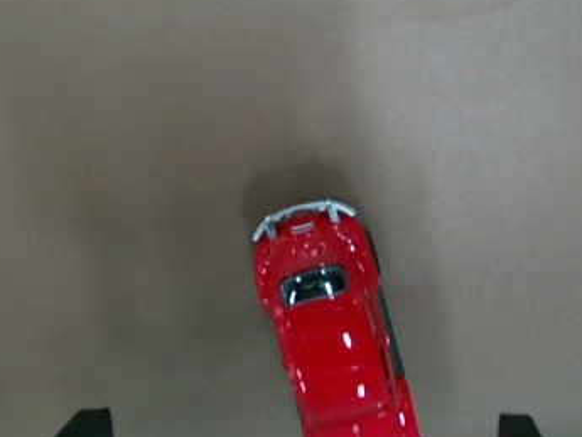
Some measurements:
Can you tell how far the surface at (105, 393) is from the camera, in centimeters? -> About 28.5 cm.
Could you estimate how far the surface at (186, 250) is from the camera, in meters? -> 0.267 m, roughly.
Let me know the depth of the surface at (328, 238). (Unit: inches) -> Somewhere near 9.5 in.
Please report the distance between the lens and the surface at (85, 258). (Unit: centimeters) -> I'd say 27.0 cm.
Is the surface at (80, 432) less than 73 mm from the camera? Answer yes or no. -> no
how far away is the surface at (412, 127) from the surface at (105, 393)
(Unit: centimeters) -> Close to 16.9 cm.
